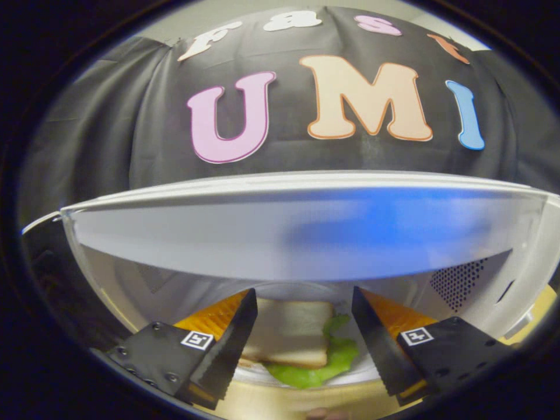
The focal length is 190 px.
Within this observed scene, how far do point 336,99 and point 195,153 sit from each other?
39.5 cm

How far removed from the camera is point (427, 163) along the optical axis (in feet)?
1.275

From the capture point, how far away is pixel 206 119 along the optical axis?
0.405m

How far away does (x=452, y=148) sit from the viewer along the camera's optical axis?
35.3 cm

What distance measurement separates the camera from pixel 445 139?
0.352 metres

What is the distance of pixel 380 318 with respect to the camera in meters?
0.077

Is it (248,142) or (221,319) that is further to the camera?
(248,142)

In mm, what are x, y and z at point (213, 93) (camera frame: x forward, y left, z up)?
(384, 193, 354)

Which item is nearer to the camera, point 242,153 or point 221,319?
point 221,319

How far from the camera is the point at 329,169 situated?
1.433 feet

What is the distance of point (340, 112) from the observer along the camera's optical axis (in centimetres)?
39.2

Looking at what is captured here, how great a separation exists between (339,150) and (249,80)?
33.3cm

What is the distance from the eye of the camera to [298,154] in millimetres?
430

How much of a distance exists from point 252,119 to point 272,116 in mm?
51

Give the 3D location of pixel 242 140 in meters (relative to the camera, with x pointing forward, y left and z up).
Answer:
(0.423, 0.097, 0.193)

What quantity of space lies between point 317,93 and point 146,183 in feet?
1.803

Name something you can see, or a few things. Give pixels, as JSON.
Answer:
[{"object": "turntable plate", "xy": [360, 373]}]
